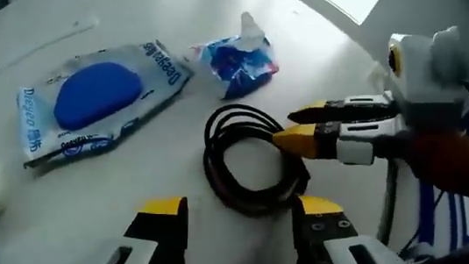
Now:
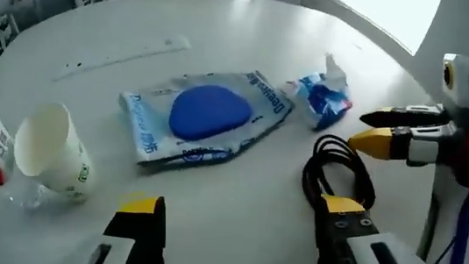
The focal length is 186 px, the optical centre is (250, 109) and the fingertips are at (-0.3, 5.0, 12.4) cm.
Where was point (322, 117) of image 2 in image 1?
[230, 83]
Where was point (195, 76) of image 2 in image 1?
[86, 56]
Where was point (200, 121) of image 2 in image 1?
[83, 106]
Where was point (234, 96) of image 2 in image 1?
[125, 72]
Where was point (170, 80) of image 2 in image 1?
[62, 64]
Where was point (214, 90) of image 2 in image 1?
[104, 68]
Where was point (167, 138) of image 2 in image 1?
[51, 132]
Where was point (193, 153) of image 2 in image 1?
[71, 145]
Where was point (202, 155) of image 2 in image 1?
[81, 146]
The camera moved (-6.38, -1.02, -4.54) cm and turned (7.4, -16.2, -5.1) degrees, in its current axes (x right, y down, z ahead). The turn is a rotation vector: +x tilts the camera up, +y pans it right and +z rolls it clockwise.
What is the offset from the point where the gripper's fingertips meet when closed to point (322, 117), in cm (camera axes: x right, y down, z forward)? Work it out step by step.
Same point in image 1: (230, 83)
Lens distortion: too large to triangulate
Depth ≈ 26.8 cm
Right of the camera ≈ 10.9 cm
Down from the camera ≈ 1.1 cm
Offset = (right, down, depth) - fingertips = (10.9, 1.1, 26.8) - (-0.3, 5.0, 12.4) = (11.2, -3.9, 14.4) cm
Between the fingers? no
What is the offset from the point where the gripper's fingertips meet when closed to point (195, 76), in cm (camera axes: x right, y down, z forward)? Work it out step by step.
Same point in image 1: (86, 56)
Lens distortion: too large to triangulate
Depth ≈ 25.9 cm
Right of the camera ≈ -8.0 cm
Down from the camera ≈ -4.7 cm
Offset = (right, down, depth) - fingertips = (-8.0, -4.7, 25.9) - (-0.3, 5.0, 12.4) = (-7.7, -9.7, 13.5) cm
Between the fingers? no
